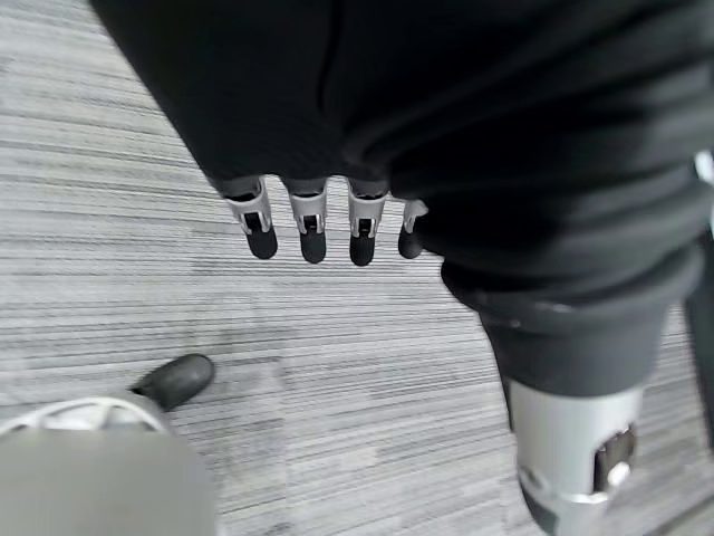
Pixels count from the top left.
Would the spot at (423, 44) be more than 3 cm from the camera in this shot?
yes
How far does the spot at (182, 121) lie from the point of view of this shot? Report lengths in cm. Leave out the unit.
7.4
When you look at this picture and think about how far things are from the camera, which would you say is nearer, the spot at (677, 438) or the spot at (282, 260)?
spot at (282, 260)
Can you tell me which is farther away, the spot at (227, 487) or the spot at (20, 331)?
spot at (227, 487)
